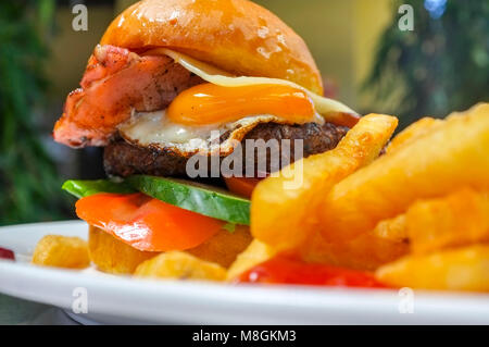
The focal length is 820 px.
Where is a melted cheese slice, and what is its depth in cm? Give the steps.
Location: (243, 81)
Edges: (146, 52), (356, 113)
Size in pixels = √((356 - 146)² + (113 - 52)²) = 219 px
Physical size ≈ 9.5 cm
Distance = focal length · physical size / size in pixels = 820 · 9.5 / 219 = 35.6 cm
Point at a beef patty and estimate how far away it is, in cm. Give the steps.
Location: (176, 162)
Edges: (104, 164), (346, 132)
Size in pixels = √((346 - 104)² + (164 - 132)²) = 244 px
Physical size ≈ 10.7 cm
Distance = focal length · physical size / size in pixels = 820 · 10.7 / 244 = 36.0 cm
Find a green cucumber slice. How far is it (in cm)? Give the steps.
Location: (195, 197)
Edges: (126, 178), (249, 213)
Size in pixels = √((249 - 126)² + (213 - 178)²) = 128 px
Physical size ≈ 5.2 cm
Distance = focal length · physical size / size in pixels = 820 · 5.2 / 128 = 33.3 cm
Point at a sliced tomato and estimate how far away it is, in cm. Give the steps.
Location: (147, 221)
Edges: (76, 207), (214, 234)
Size in pixels = √((214 - 76)² + (234 - 207)²) = 141 px
Physical size ≈ 5.9 cm
Distance = focal length · physical size / size in pixels = 820 · 5.9 / 141 = 34.3 cm
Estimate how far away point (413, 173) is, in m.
0.26
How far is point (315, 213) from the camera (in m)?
0.28
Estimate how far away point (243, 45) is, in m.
0.35
